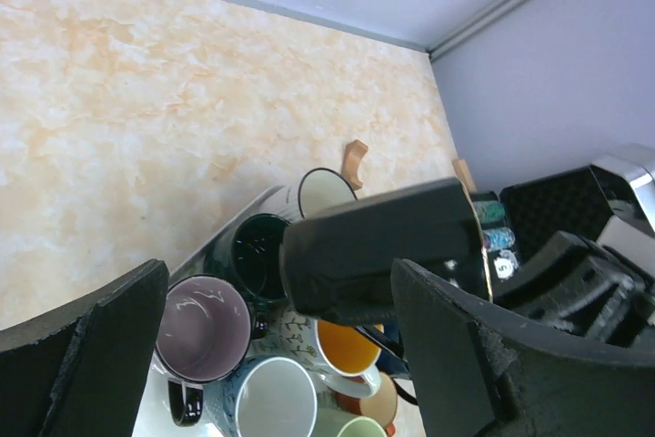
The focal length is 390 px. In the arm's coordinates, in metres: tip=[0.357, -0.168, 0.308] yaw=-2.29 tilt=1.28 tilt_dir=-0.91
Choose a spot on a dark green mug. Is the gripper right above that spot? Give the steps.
Dark green mug: pixel (254, 269)
Going straight down, the gripper lands at: (117, 325)
Error right in the image ≈ 0.138 m
Error up in the image ≈ 0.070 m
Image right, in the arm's axes = (cos(yaw), sin(yaw)) = (cos(-2.29), sin(-2.29)) = (-0.659, -0.752)
Image up, in the arm's axes = (-sin(yaw), cos(yaw)) = (0.752, -0.659)
Move = error right × image right + error up × image up = 0.138 × (-0.659, -0.752) + 0.070 × (0.752, -0.659) = (-0.038, -0.150) m
New position = tip + move = (0.357, -0.168) + (-0.038, -0.150) = (0.319, -0.318) m
Distance to move = √((-0.038)² + (-0.150)²) = 0.155 m
Lined up (within 0.02 m)? 0.155 ≥ 0.02, so no
